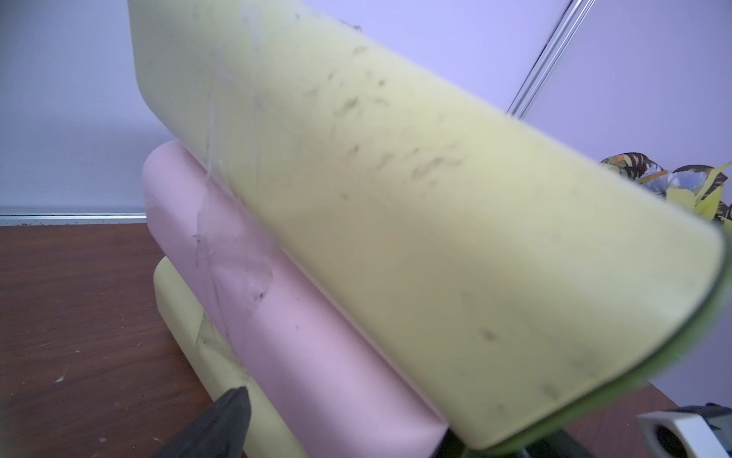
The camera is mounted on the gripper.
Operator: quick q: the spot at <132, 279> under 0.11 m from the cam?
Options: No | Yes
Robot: No
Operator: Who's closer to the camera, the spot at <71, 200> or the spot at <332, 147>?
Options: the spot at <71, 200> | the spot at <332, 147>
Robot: the spot at <332, 147>
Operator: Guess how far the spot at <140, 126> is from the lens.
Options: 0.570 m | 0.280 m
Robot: 0.280 m
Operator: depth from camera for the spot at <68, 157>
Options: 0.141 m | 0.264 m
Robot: 0.264 m
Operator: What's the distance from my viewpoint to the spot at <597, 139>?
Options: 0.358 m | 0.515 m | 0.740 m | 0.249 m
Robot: 0.515 m
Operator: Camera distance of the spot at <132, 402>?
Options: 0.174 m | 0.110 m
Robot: 0.174 m
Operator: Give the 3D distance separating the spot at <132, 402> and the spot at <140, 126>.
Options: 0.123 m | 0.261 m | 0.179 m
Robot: 0.261 m
